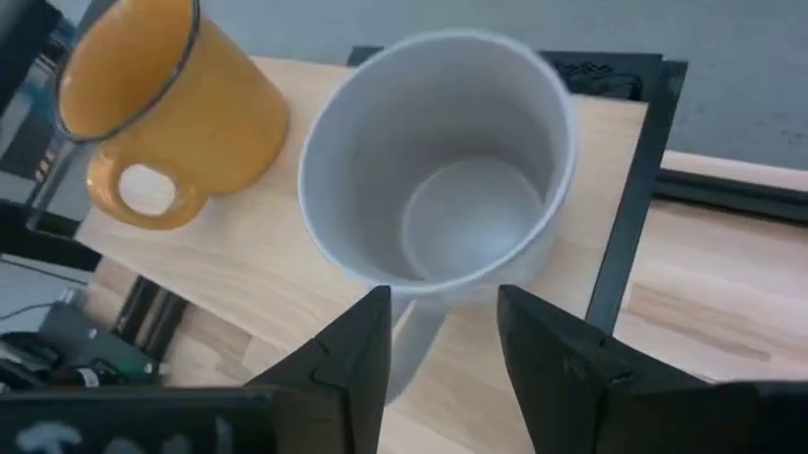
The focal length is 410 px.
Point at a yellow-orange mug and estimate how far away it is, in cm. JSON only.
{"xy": [167, 98], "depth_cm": 20.6}
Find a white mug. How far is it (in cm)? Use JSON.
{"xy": [438, 158], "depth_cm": 21.9}
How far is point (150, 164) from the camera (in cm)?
24.2
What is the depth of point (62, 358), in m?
0.458
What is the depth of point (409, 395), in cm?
35.3
